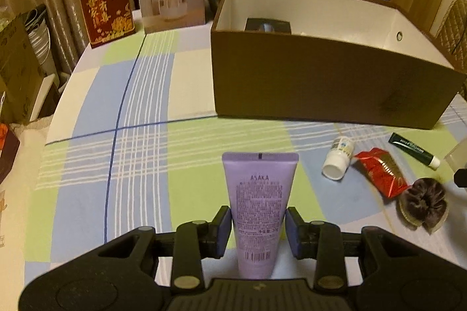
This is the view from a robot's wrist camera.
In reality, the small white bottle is 27 mm wide.
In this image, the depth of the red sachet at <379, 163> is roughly 250 mm.
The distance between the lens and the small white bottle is 250 mm.
